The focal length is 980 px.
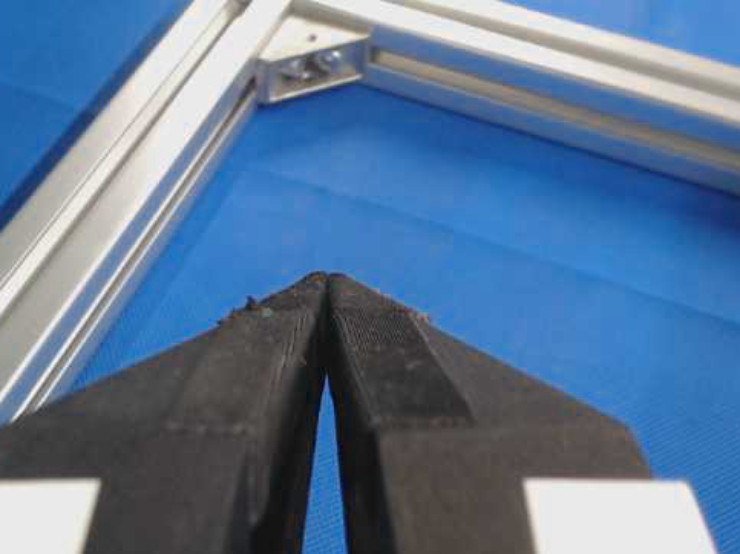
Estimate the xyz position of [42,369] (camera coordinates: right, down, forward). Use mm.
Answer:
(-78, 22, 228)

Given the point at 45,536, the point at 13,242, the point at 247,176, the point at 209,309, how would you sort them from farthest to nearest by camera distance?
the point at 247,176 > the point at 209,309 > the point at 13,242 > the point at 45,536

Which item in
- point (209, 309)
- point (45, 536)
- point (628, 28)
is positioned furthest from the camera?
point (628, 28)

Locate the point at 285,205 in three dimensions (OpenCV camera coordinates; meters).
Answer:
(-0.026, -0.022, 0.299)

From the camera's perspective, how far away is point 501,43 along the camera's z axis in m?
0.32

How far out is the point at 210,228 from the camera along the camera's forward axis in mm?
289

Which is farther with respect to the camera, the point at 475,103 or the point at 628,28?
the point at 628,28

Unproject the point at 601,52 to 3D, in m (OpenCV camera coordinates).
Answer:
(0.076, -0.074, 0.325)

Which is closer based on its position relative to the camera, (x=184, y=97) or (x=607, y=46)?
(x=184, y=97)

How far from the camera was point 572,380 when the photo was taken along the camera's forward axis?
27.0cm

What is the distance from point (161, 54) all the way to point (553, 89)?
12.7cm

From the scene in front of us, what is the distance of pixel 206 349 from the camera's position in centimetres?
10.2

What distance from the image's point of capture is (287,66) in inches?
12.49

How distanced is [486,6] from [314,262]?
4.55 inches

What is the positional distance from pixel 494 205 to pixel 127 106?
117 mm

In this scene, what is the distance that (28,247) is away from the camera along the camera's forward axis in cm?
24.0

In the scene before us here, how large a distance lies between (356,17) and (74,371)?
0.15 metres

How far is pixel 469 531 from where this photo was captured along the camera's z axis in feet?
0.22

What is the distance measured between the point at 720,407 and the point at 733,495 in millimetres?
26

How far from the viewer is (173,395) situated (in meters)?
0.09

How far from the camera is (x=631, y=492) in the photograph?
7.1 centimetres

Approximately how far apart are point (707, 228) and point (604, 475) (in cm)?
25.9

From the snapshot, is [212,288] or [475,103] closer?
[212,288]
